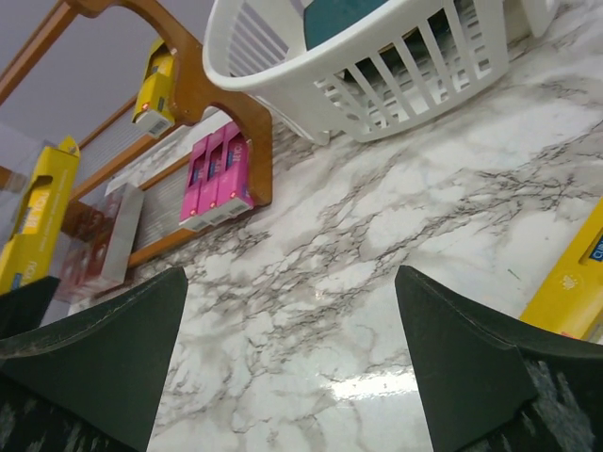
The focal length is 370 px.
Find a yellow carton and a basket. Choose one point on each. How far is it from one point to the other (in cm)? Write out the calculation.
Yellow carton: pixel (25, 258), depth: about 34.2 cm
Basket: pixel (317, 88), depth: about 35.4 cm
Gap in the image plane: about 31.7 cm
Depth gap = 35.4 - 34.2 = 1.2 cm
Straight-line distance = sqrt(gap in the image plane^2 + depth gap^2) = sqrt(31.7^2 + 1.2^2) = 31.7 cm
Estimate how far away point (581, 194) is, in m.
0.29
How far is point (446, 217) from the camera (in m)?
0.35
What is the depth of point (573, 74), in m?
0.34
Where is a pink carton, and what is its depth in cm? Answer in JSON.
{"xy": [191, 220], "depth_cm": 51.7}
